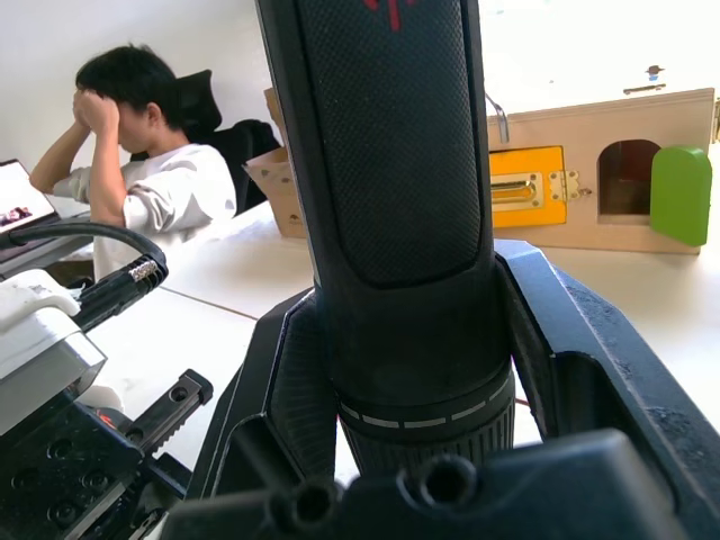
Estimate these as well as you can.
Checking the black barrel near 394,169 against the spot at 15,361, the farther from the camera turns out to be the spot at 15,361.
By my estimate, the spot at 89,486 is 11.9 centimeters from the camera.
The distance from the camera to the spot at 438,154 comes out to 6.3 centimeters.
Going straight from the spot at 501,313 to the black barrel near 394,169 covers 3.3 centimeters.
Checking the spot at 501,313 against the spot at 27,300, the farther from the camera turns out to be the spot at 27,300.
From the viewpoint of this photo, the spot at 516,191 is 36.8 centimeters away.
